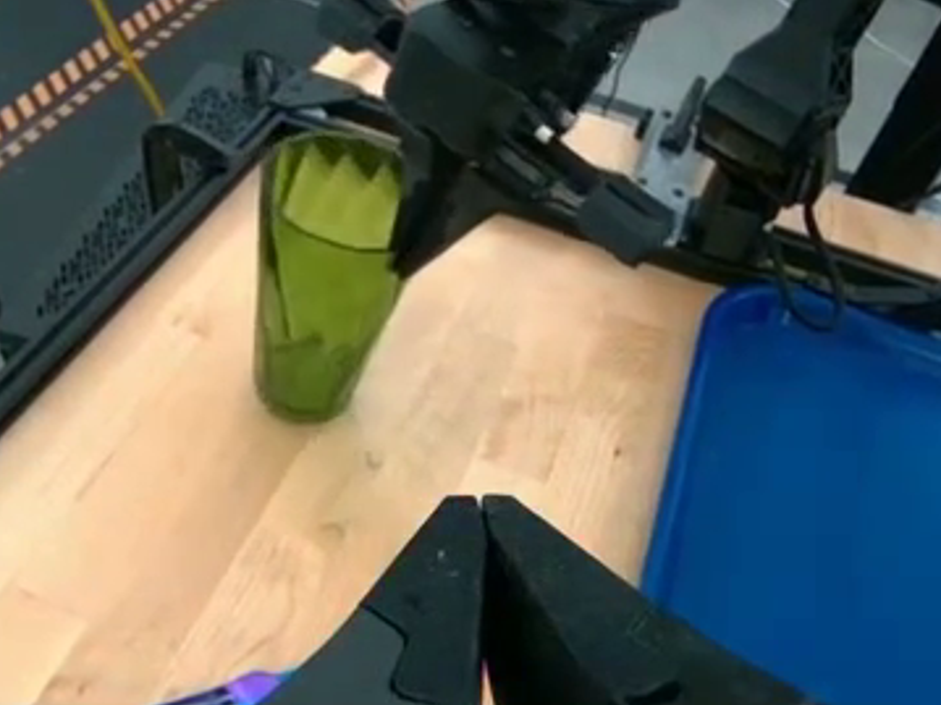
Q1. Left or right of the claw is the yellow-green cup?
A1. left

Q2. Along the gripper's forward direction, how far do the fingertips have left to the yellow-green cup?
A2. 310 mm

